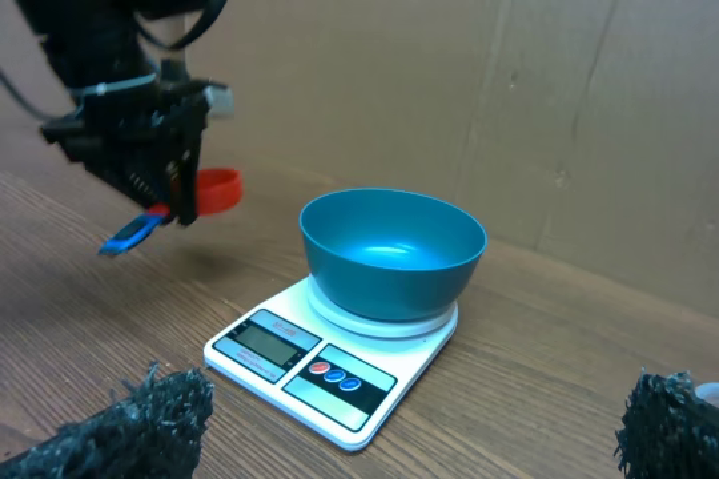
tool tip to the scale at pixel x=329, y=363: 25.8 centimetres
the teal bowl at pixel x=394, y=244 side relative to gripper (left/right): left
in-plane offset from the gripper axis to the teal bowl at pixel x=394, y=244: 3.3 centimetres left, 13.0 centimetres down
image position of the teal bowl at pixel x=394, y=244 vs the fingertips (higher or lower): higher
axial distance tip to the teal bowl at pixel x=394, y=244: 35.1 centimetres
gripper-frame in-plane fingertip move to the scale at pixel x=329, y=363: 7.3 centimetres left, 15.7 centimetres down
